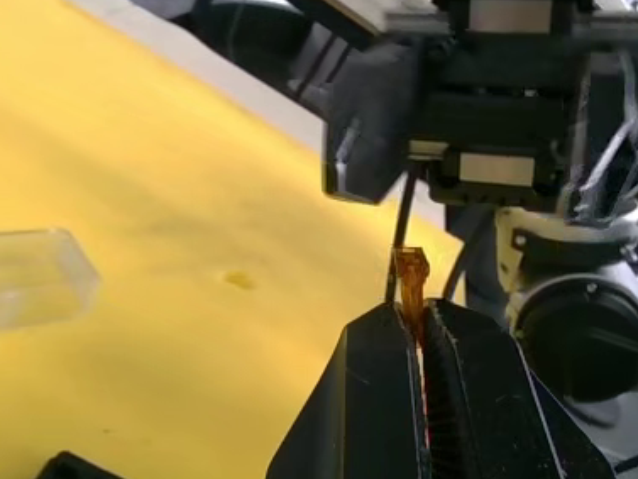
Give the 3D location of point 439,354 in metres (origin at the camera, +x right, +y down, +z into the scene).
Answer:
(0.014, 0.014, 0.078)

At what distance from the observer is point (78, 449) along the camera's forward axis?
0.823ft

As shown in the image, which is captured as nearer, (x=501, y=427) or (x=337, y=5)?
(x=501, y=427)

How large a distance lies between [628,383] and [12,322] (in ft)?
0.91

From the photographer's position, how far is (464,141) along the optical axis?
0.545 feet

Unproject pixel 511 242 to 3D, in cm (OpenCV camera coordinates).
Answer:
(9.4, 0.2, 32.3)

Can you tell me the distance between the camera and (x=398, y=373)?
7.2 centimetres

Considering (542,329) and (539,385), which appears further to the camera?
(542,329)

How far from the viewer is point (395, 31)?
174 mm

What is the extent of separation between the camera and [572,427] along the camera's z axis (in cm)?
6.6

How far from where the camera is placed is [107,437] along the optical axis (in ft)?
0.85

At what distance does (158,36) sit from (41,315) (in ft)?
1.43

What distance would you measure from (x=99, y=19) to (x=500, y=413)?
23.79 inches

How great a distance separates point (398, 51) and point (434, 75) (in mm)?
11

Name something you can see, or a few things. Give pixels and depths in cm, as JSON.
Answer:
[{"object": "amber fuse", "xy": [408, 281], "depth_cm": 9.4}]

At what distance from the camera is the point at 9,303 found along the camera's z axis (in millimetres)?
286

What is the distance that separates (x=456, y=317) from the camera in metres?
0.08

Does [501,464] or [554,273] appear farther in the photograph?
[554,273]
